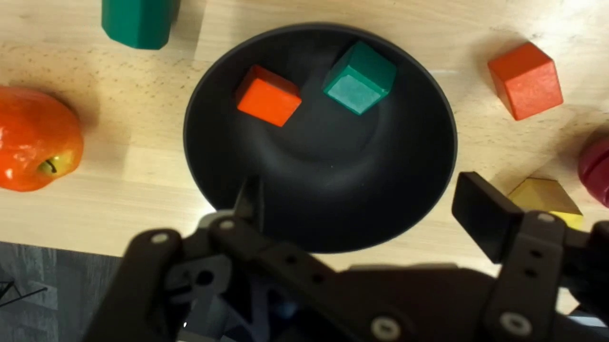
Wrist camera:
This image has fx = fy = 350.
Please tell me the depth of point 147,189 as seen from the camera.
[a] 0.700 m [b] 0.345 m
[b] 0.345 m
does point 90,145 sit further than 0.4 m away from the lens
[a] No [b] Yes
[a] No
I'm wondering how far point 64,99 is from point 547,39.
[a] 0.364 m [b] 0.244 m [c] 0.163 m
[a] 0.364 m
